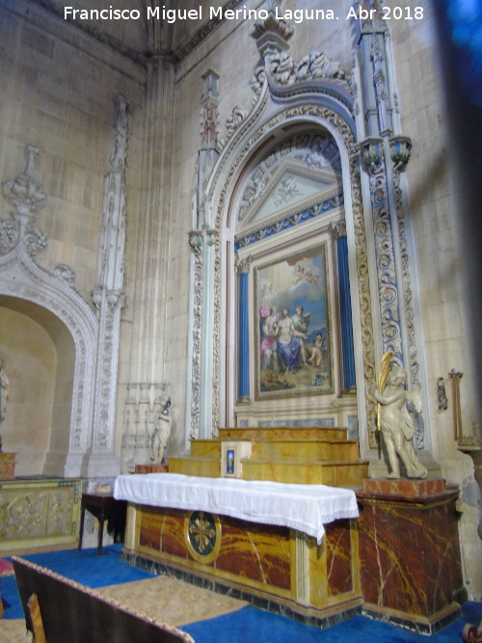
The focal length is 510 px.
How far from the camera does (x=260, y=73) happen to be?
8742 mm

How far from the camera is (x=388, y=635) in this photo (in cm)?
410

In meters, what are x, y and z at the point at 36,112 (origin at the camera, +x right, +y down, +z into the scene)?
(-3.77, -3.85, 9.41)

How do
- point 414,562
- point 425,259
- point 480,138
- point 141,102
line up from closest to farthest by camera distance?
point 480,138
point 414,562
point 425,259
point 141,102

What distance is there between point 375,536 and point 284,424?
295 cm

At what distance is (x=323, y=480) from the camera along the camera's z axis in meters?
5.04

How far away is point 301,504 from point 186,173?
7.63m

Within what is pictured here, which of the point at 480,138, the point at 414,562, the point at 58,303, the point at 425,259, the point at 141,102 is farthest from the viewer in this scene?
the point at 141,102

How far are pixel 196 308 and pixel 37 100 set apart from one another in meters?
4.90

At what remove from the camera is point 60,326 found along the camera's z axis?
908 cm

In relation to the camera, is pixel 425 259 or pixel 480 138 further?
pixel 425 259

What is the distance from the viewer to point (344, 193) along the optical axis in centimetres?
689

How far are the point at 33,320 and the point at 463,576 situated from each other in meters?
7.86

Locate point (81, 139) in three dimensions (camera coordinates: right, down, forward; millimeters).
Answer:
(-3096, -3535, 9938)

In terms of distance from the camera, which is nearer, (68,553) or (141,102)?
(68,553)

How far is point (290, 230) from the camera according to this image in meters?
8.13

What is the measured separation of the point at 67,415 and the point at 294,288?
4.47 metres

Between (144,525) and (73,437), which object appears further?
(73,437)

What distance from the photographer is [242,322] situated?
8711 millimetres

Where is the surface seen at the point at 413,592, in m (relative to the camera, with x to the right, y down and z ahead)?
(1.44, 2.27, 4.30)

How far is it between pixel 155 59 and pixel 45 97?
9.61 ft

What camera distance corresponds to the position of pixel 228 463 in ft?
19.5

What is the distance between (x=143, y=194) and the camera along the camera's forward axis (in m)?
10.5
